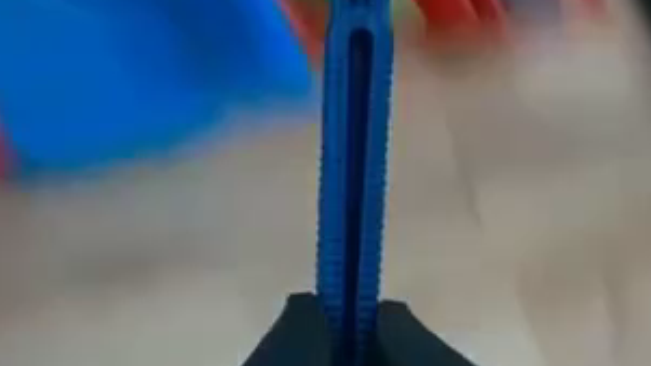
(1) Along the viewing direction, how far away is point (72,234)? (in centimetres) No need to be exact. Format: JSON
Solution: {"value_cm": 27}
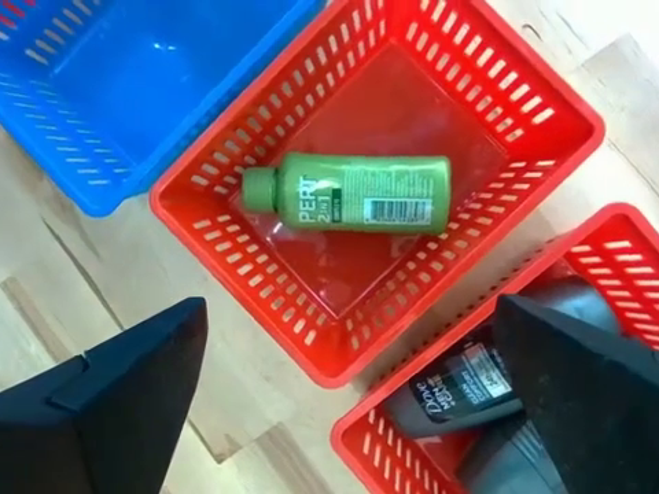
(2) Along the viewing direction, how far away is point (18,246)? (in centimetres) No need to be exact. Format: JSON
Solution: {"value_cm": 25}
